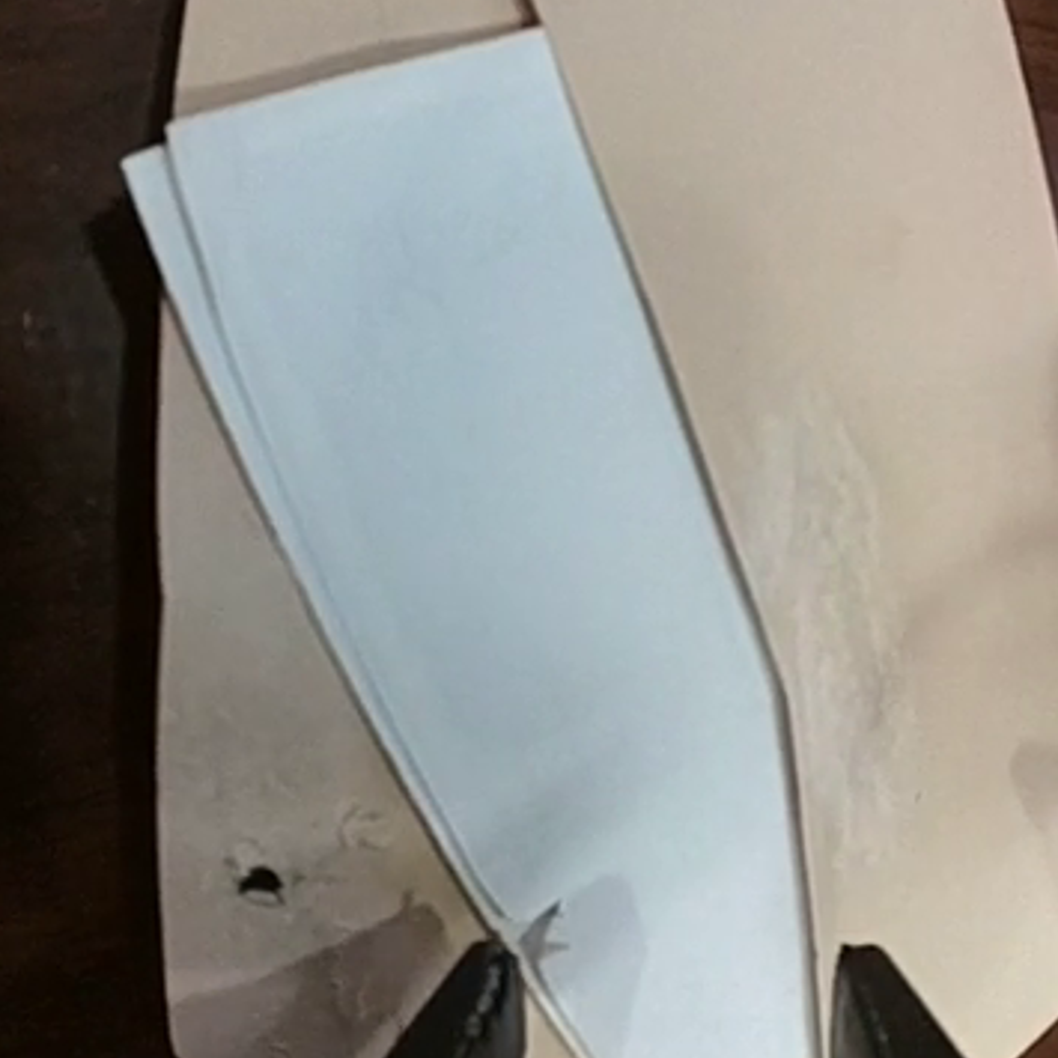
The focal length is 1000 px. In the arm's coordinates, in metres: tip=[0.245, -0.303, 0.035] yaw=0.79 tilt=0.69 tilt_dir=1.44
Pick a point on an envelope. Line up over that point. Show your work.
Envelope: at (797, 90)
Going straight down, the gripper lands at: (569, 905)
Gap right in the picture ≈ 0.036 m
Gap up in the picture ≈ 0.104 m
Picture right, in the arm's axes = (cos(yaw), sin(yaw)) = (cos(0.79), sin(0.79)) = (0.704, 0.710)
Picture up, in the arm's axes = (-sin(yaw), cos(yaw)) = (-0.710, 0.704)
Move = gap right * picture right + gap up * picture up = 0.036 * (0.704, 0.710) + 0.104 * (-0.710, 0.704) = (-0.048, 0.099) m
New position = tip + move = (0.245, -0.303) + (-0.048, 0.099) = (0.197, -0.204) m
Distance to move = sqrt((-0.048)^2 + 0.099^2) = 0.110 m
Already lined up (within 0.02 m)? 0.110 >= 0.02, so no
